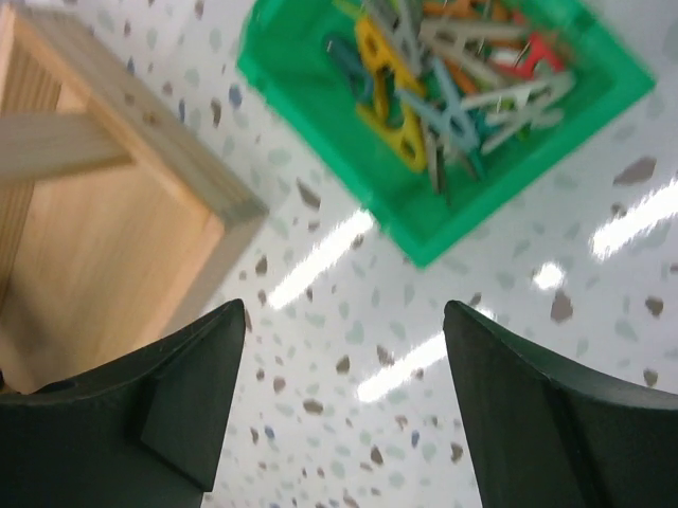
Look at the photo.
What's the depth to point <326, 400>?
37.3 centimeters

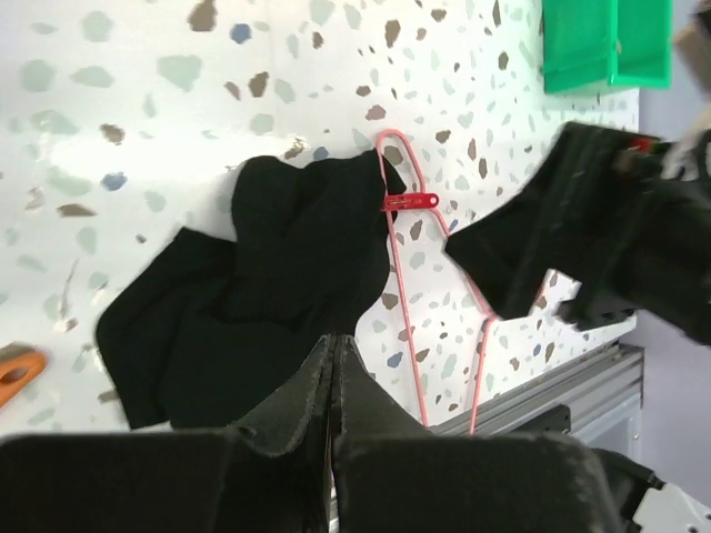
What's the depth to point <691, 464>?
62.4 centimeters

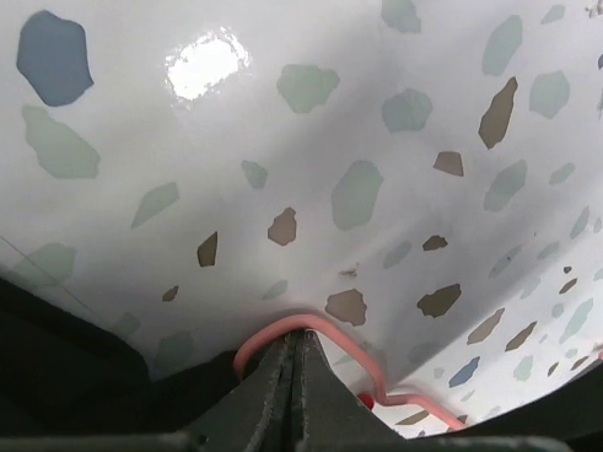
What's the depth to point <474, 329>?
19.4 centimeters

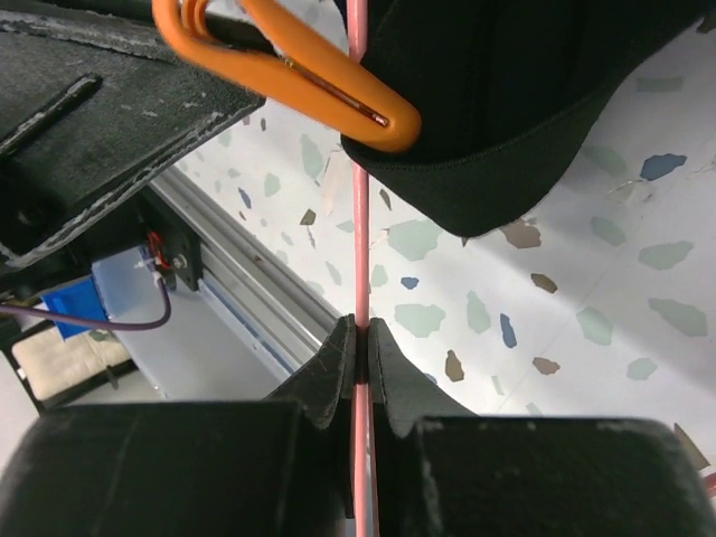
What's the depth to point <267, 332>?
36.0 centimeters

